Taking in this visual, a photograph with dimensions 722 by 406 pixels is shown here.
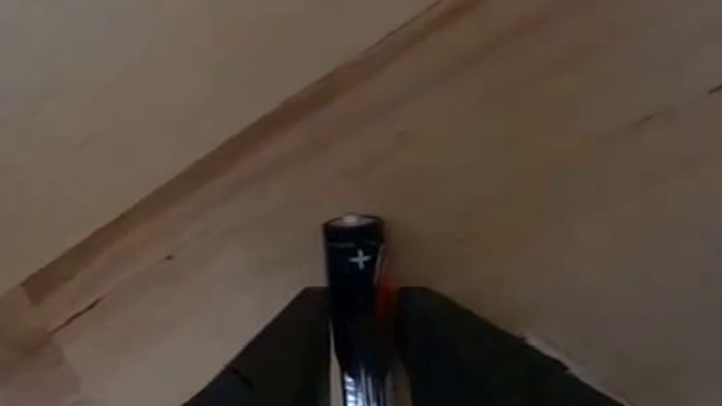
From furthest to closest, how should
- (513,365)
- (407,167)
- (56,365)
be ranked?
1. (56,365)
2. (407,167)
3. (513,365)

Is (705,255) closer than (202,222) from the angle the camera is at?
Yes

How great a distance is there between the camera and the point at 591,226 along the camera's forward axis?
3.76 inches

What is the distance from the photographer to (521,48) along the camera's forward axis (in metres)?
0.093

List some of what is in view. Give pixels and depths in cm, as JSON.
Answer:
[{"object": "dark battery", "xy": [358, 334], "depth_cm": 10.1}]

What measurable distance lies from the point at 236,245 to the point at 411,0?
0.172ft

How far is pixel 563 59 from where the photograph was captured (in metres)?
0.092

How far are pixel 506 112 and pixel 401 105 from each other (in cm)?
1.6

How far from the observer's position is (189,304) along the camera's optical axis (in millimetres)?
118

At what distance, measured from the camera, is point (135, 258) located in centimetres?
12.0

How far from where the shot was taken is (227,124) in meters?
0.109

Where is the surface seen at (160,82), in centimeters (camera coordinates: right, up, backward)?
(-3.7, 2.2, -11.1)

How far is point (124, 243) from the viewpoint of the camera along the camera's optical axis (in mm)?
120

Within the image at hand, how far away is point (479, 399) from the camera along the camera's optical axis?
2.91 inches

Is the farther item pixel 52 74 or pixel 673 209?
pixel 52 74

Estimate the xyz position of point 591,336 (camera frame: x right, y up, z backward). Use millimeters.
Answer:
(36, -21, -99)

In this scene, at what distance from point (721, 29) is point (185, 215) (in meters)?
0.090
